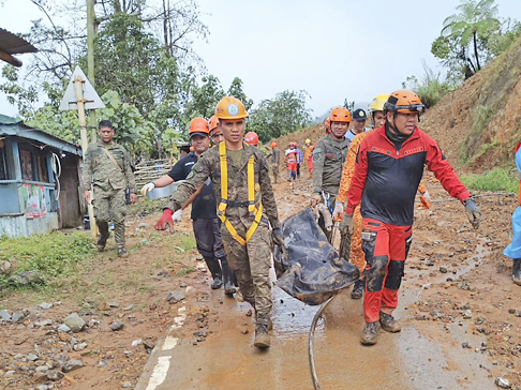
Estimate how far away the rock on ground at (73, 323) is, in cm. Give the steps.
Edge pixels: (67, 315), (82, 330)
True size ≈ 21.7 cm
Size in pixels = √((82 - 67)² + (330 - 315)²) = 21 px
Focal length ≈ 510 px
Depth = focal length · true size / size in pixels = 510 · 21.7 / 21 = 527.0 cm
